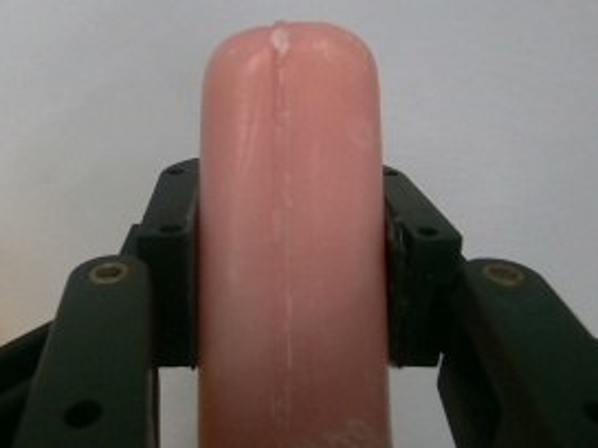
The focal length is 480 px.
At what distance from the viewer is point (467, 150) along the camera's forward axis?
0.197 m

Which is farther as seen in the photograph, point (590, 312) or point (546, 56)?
point (546, 56)

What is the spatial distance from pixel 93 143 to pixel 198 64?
0.055m

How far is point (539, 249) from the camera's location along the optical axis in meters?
0.191

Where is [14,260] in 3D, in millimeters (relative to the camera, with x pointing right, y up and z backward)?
(-109, -14, -172)

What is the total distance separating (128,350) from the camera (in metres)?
0.058

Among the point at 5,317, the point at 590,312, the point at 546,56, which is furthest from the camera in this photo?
the point at 546,56

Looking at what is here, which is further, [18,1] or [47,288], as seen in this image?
[18,1]

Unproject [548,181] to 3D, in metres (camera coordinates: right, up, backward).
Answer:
(0.097, 0.017, -0.197)

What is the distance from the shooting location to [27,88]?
186 mm

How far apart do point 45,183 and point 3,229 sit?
0.024 meters

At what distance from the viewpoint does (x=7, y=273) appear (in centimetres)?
17.0

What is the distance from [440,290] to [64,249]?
5.79 inches

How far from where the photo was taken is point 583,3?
8.41 inches

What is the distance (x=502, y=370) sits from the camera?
0.203 feet

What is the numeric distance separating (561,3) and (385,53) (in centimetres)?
8.0

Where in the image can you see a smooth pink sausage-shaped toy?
(291, 244)

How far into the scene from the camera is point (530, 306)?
71mm
